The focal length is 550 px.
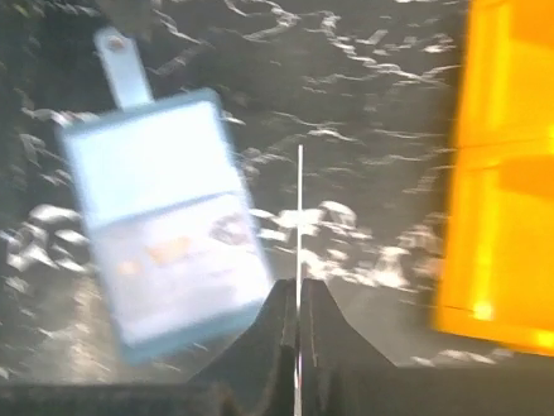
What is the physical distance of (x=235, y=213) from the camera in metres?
0.350

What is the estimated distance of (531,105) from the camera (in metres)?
0.401

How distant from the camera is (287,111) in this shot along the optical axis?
385mm

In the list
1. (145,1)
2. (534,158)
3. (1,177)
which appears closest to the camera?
(145,1)

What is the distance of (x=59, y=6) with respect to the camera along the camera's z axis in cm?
38.6

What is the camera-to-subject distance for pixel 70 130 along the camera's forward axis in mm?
357

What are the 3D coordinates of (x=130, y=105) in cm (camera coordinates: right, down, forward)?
(-9.6, -6.8, 37.0)

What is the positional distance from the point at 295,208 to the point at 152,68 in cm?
13.7

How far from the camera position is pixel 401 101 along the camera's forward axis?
0.396 meters

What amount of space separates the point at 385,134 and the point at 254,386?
0.332m

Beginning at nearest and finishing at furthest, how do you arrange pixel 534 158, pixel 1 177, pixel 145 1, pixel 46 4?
1. pixel 145 1
2. pixel 534 158
3. pixel 1 177
4. pixel 46 4

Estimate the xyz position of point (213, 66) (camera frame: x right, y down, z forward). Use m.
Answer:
(-0.043, -0.098, 0.387)

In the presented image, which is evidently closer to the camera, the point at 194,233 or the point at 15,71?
the point at 194,233

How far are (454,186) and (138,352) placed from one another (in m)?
0.223

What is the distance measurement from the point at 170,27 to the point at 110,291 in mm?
188

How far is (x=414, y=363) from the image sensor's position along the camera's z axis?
0.355 metres

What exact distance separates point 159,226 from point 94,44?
138 mm

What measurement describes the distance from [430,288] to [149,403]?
1.165 ft

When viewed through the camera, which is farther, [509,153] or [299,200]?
[299,200]

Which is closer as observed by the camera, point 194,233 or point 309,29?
point 194,233

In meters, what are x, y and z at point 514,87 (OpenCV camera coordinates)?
(0.178, -0.090, 0.402)

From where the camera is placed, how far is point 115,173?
354 mm

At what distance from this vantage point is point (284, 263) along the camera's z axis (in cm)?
36.1
